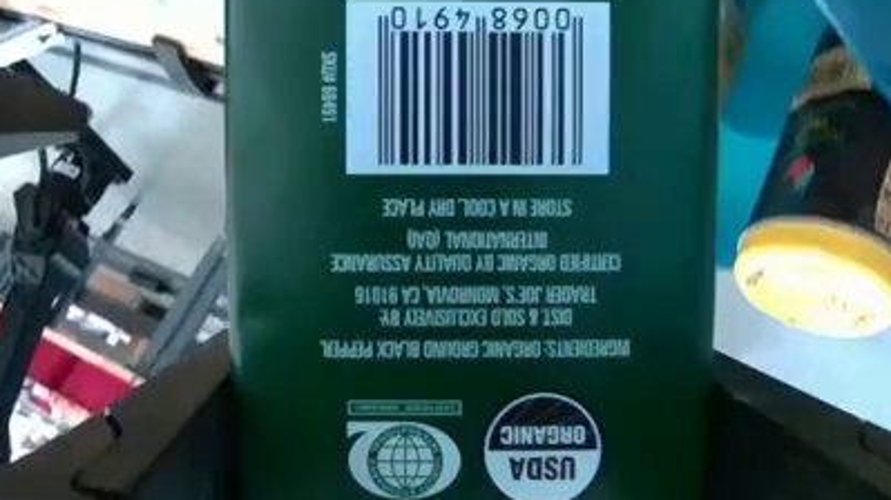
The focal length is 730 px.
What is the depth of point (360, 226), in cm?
8.0
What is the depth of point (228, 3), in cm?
8.0
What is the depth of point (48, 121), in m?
0.209
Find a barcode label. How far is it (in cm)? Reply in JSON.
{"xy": [476, 74], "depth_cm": 7.8}
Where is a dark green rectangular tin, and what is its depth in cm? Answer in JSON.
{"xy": [472, 262], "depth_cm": 8.0}
